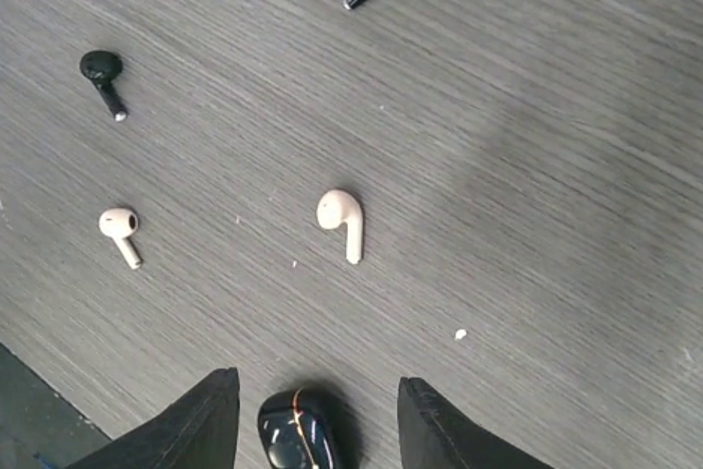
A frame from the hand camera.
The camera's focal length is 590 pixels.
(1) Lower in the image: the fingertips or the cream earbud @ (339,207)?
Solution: The fingertips.
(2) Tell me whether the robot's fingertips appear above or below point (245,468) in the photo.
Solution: Above.
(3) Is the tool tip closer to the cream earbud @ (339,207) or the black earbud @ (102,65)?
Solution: The cream earbud.
